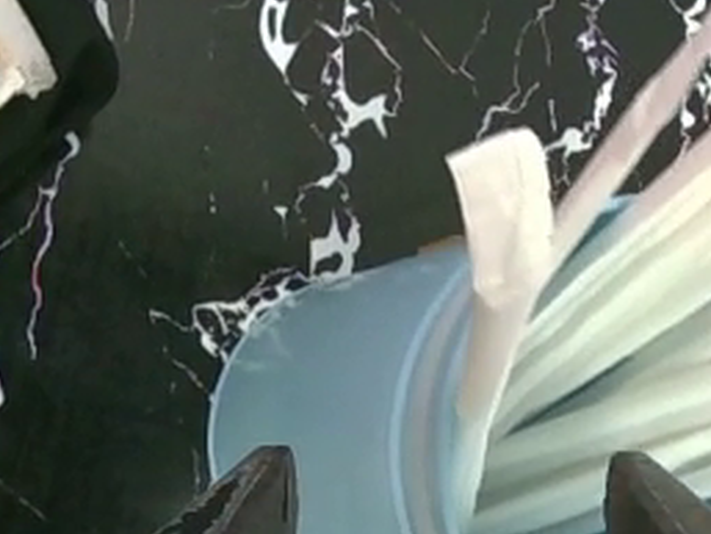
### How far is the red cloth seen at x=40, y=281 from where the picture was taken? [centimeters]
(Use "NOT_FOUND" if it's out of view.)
NOT_FOUND

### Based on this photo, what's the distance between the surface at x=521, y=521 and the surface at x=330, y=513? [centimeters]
around 5.6cm

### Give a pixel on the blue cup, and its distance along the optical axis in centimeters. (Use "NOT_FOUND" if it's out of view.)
x=369, y=463, 22.3cm

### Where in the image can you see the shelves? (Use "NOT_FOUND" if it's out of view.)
NOT_FOUND

